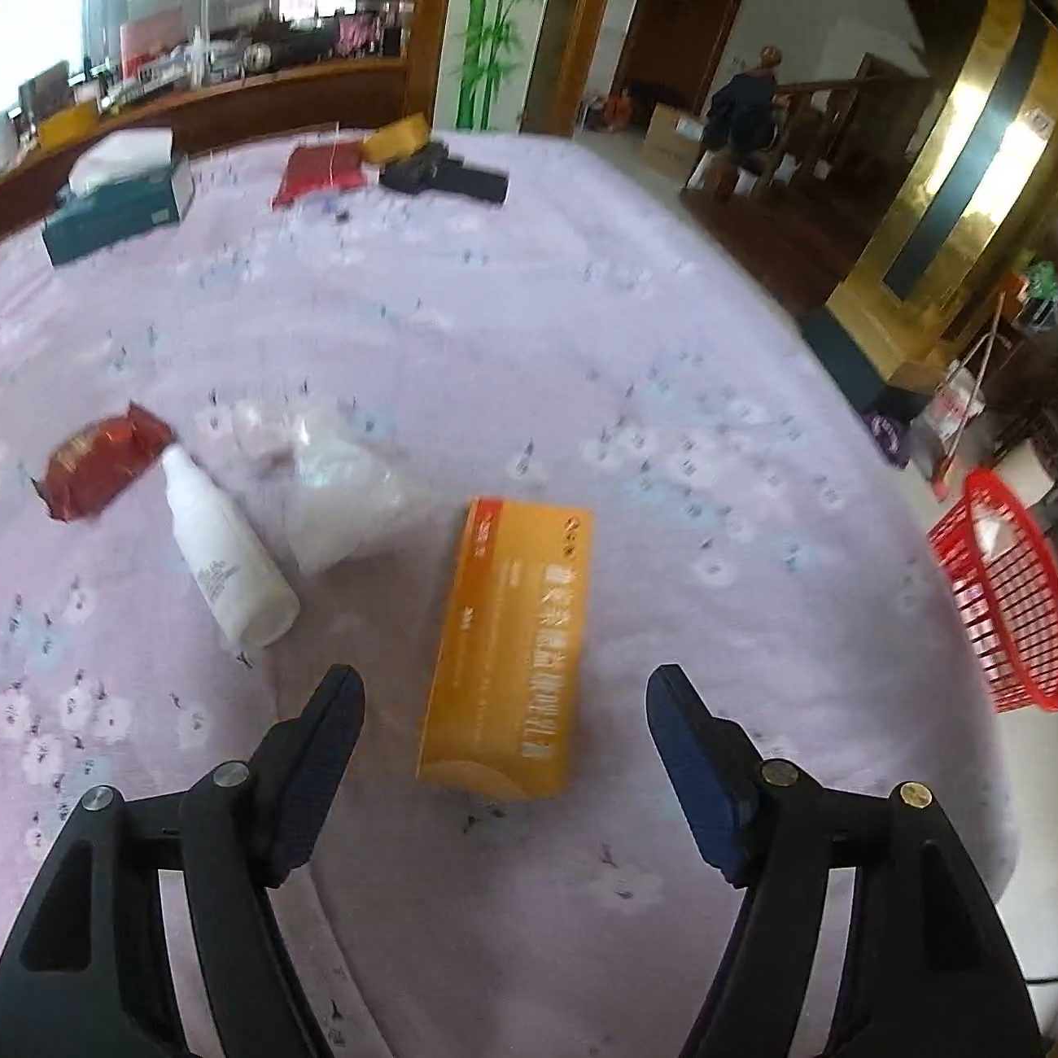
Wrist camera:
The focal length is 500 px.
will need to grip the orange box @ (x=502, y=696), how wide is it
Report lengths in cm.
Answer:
4.5 cm.
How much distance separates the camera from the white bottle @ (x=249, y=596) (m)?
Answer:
0.150 m.
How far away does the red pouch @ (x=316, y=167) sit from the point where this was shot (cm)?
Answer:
34.9 cm.
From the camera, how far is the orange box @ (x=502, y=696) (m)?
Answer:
0.149 m.
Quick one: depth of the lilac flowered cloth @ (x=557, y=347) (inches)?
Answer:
10.7 in.
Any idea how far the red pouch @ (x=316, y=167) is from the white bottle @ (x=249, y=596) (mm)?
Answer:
432 mm.
